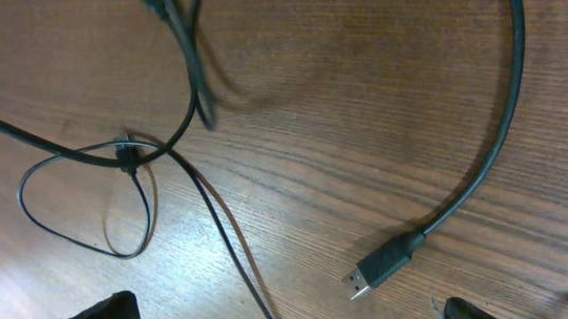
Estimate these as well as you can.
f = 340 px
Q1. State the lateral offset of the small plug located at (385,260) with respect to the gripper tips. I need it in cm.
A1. 4.8 centimetres to the right

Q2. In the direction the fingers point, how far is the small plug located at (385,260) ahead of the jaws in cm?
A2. 7.3 centimetres

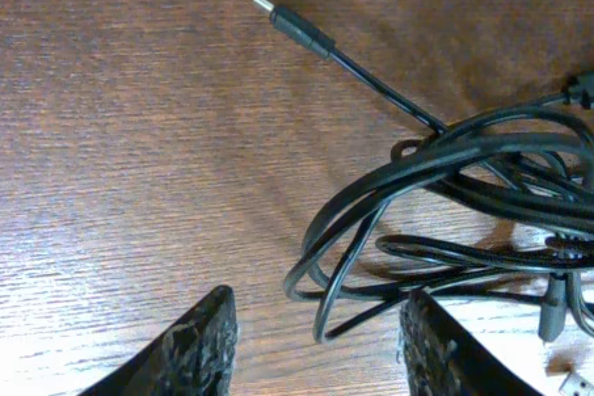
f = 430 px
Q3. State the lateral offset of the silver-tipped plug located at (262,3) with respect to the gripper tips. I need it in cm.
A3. 2.0 centimetres to the left

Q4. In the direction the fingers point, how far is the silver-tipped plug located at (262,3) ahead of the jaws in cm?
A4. 7.4 centimetres

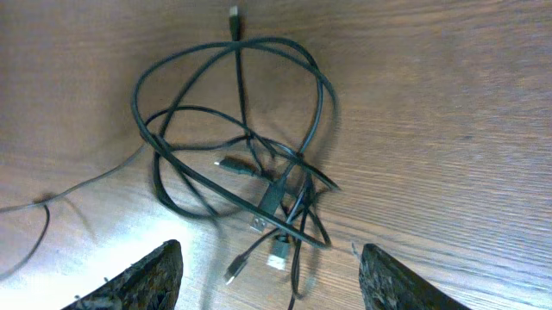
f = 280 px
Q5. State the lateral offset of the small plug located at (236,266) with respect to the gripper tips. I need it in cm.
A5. 3.6 centimetres to the left

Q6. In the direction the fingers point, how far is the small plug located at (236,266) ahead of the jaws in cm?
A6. 12.4 centimetres

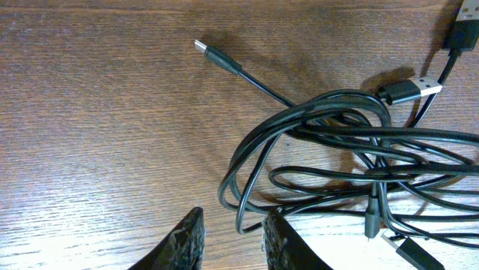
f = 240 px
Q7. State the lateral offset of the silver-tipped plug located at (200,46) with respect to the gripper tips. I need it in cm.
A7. 2.1 centimetres to the left

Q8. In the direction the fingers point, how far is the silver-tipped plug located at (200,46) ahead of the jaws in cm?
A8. 7.2 centimetres

